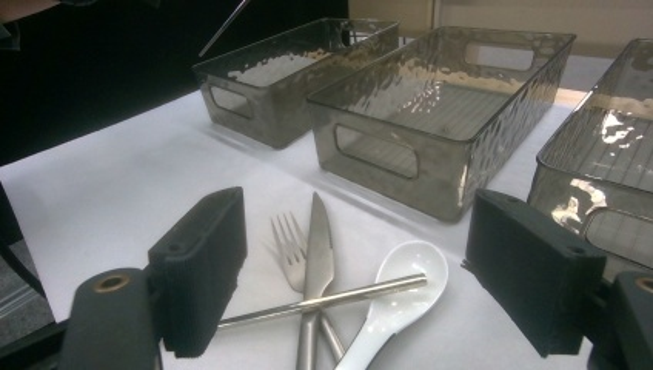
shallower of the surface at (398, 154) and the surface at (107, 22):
surface at (398, 154)
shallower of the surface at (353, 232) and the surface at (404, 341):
surface at (404, 341)
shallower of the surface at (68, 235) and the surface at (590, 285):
surface at (590, 285)
